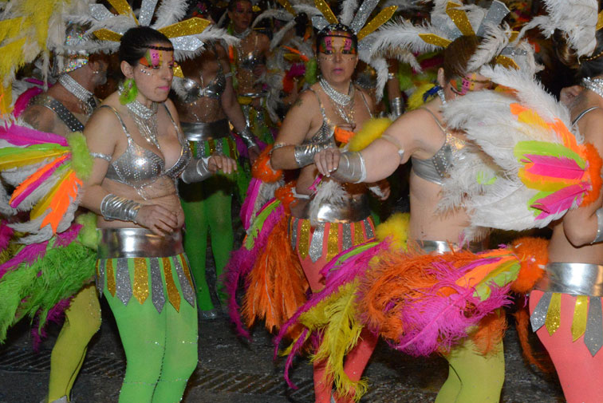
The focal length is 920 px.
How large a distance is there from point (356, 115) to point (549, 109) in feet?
5.85

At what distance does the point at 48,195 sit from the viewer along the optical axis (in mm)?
3688

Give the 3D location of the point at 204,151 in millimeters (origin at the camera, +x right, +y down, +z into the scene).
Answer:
(-682, -354, 6521)

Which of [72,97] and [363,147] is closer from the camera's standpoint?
[363,147]

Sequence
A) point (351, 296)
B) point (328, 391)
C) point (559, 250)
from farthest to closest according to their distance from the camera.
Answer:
point (328, 391)
point (351, 296)
point (559, 250)

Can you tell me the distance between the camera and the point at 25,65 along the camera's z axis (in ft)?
15.1

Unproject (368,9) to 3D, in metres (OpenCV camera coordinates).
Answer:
(0.34, -0.97, 4.68)

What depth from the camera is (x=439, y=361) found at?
5.44 meters

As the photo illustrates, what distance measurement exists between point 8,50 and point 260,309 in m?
1.72

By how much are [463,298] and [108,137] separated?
152 centimetres

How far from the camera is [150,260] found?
3.62 metres

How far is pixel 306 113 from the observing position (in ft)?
14.4

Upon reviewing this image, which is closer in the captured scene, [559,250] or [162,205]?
[559,250]

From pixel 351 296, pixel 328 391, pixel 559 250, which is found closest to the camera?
pixel 559 250

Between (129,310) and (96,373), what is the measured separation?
6.96ft

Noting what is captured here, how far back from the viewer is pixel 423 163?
11.2 ft

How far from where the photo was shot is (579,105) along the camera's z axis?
120 inches

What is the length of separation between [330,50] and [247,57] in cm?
354

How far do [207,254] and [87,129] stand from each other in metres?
4.90

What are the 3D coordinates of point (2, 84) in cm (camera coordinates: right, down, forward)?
(-138, -54, 432)

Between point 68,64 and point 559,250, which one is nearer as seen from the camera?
point 559,250

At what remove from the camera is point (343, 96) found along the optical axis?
4451mm

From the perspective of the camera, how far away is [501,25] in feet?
12.3
